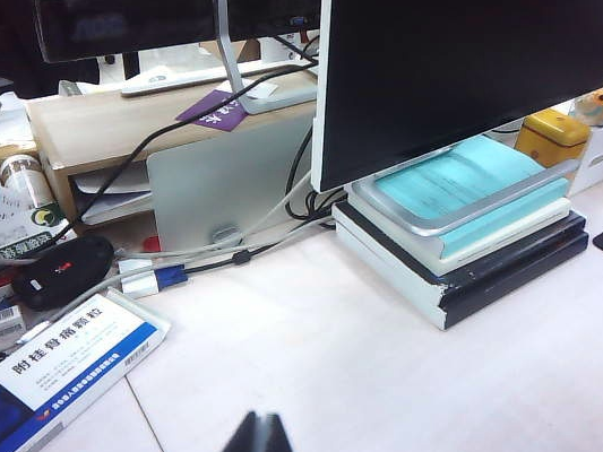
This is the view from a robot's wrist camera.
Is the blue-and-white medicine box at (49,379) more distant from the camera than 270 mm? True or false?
true
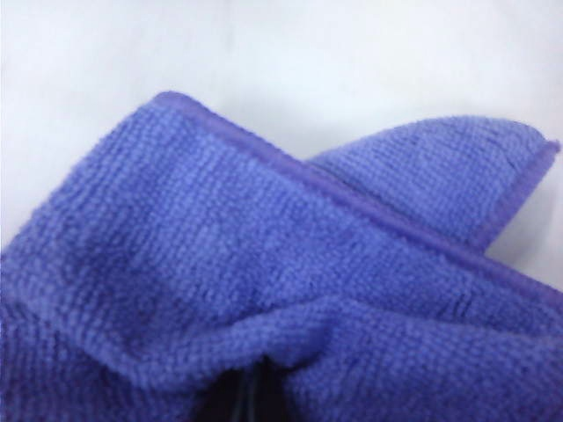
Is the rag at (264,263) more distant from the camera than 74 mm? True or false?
true
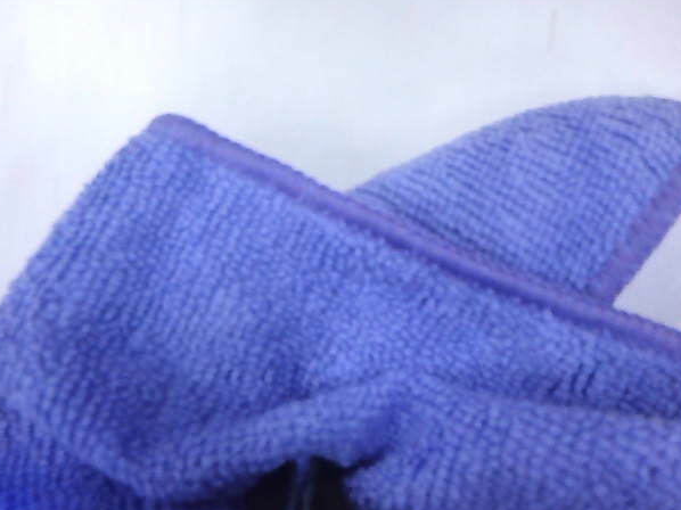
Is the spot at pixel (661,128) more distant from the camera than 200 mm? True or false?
false
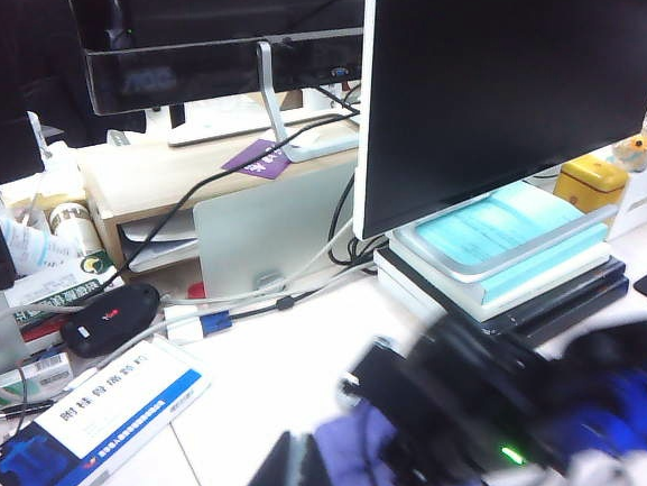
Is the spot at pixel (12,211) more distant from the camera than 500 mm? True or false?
true
